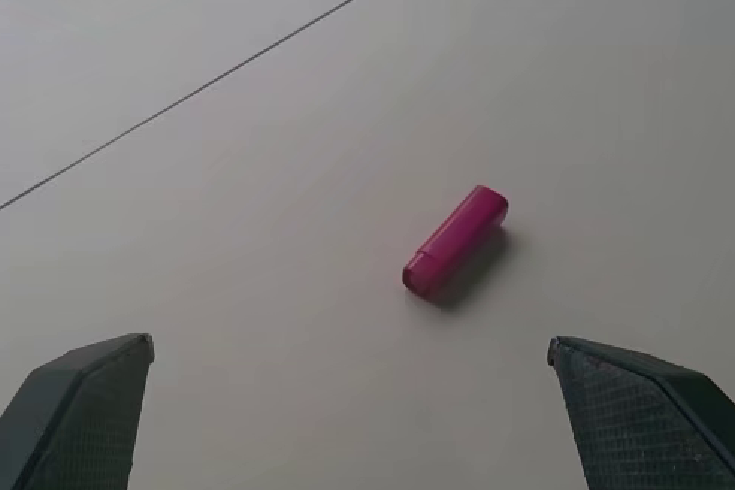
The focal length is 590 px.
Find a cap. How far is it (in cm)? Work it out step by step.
Location: (456, 242)
Edge pixels: (409, 290), (500, 192)
Apparent span = √((500 - 409)² + (290 - 192)²) = 134 px
Real span ≈ 3.5 cm
Depth = focal length × real span / apparent span = 590 × 3.5 / 134 = 15.4 cm
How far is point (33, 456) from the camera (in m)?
0.06
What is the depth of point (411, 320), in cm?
15.5
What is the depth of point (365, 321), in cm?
15.6
